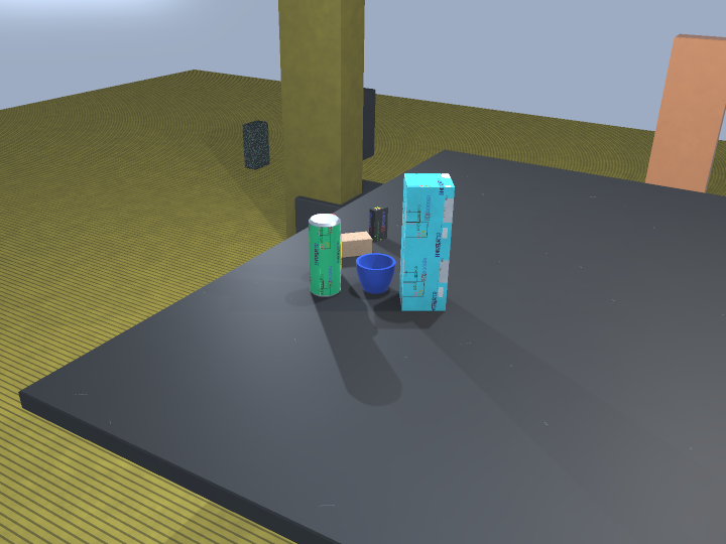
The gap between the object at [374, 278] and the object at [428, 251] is 1.1 centimeters.
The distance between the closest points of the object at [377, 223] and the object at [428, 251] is 21.9 centimeters.
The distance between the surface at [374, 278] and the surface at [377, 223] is 23.5 centimeters.
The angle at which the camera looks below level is 26 deg.
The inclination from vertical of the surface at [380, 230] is 0 deg.
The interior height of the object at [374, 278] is 4.8 centimeters.
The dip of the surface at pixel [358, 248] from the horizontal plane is 90 deg.
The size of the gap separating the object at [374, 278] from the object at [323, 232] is 2.7 centimeters.
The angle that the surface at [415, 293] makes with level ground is 90 deg.
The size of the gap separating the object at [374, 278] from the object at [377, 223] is 16.4 centimeters.
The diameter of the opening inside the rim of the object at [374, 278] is 5.9 centimeters.
